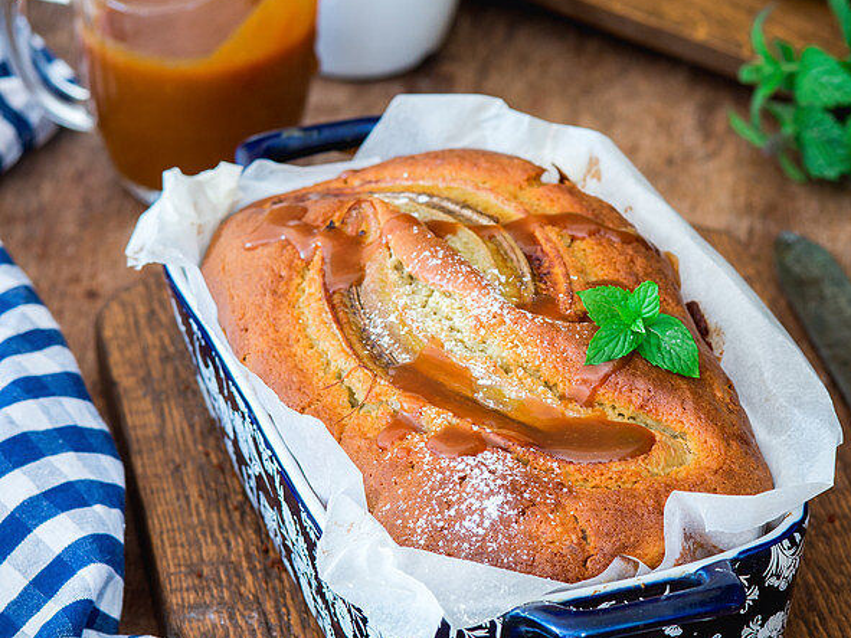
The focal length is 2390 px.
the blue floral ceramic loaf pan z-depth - 63.7 centimetres
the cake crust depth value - 71.5 centimetres
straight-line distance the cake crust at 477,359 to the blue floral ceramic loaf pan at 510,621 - 10.3 centimetres
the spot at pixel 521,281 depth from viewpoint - 74.1 centimetres
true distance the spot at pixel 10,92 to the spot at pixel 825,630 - 38.7 centimetres
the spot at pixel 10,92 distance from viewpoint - 91.5 centimetres
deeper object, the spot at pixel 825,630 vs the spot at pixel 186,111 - the spot at pixel 186,111
